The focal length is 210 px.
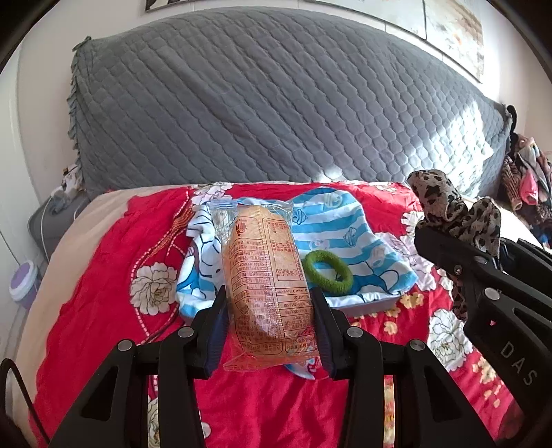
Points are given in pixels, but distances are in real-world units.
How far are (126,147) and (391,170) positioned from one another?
885 millimetres

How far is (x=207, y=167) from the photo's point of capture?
58.3cm

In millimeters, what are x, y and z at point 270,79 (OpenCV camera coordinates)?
(-15, -429, 467)

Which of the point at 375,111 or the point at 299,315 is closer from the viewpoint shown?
the point at 299,315

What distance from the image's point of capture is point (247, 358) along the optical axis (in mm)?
98

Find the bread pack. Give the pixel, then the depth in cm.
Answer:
(267, 286), 10.8 cm

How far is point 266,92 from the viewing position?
0.49 metres

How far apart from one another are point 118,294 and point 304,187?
487mm

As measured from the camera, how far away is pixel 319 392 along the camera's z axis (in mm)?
200

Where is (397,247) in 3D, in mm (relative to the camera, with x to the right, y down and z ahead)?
(242, 23, 377)

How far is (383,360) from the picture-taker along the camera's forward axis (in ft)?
0.21

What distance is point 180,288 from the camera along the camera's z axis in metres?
0.26

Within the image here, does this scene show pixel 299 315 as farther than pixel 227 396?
No

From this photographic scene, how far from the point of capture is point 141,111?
0.45 metres

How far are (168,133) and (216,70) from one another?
8.85 inches

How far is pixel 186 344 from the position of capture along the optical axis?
6.8 centimetres

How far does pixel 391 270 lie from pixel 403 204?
293mm

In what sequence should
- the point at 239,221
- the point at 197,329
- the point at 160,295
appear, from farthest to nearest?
the point at 160,295, the point at 239,221, the point at 197,329
